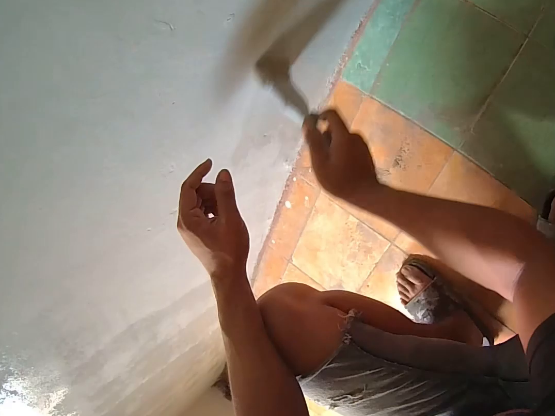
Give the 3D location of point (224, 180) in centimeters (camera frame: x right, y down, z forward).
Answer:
(-6.5, -3.2, 38.2)

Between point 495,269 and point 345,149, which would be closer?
point 495,269

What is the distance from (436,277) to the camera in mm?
581

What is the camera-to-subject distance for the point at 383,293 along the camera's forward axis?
2.353ft

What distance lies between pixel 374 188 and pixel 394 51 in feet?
0.968

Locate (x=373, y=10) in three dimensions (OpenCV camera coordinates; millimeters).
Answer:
(152, -367, 486)

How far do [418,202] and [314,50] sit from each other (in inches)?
11.87

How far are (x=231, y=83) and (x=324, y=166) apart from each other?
0.169 meters

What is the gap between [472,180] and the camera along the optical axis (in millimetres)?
492

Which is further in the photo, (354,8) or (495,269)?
(354,8)

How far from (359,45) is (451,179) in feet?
1.025

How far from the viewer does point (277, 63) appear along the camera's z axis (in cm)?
42.8

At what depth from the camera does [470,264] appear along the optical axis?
0.967ft

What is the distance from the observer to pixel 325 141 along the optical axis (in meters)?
0.407

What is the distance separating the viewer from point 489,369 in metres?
0.350

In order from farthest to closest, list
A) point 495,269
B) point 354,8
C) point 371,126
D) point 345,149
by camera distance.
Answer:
point 371,126 > point 354,8 > point 345,149 > point 495,269

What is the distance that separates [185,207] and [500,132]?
498 mm

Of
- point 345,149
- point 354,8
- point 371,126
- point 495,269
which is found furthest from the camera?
point 371,126

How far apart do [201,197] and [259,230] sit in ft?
1.440

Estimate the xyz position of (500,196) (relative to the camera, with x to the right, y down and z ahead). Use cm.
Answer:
(39.2, -2.2, 46.3)

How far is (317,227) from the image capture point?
0.773m

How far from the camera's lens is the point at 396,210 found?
36.6 cm
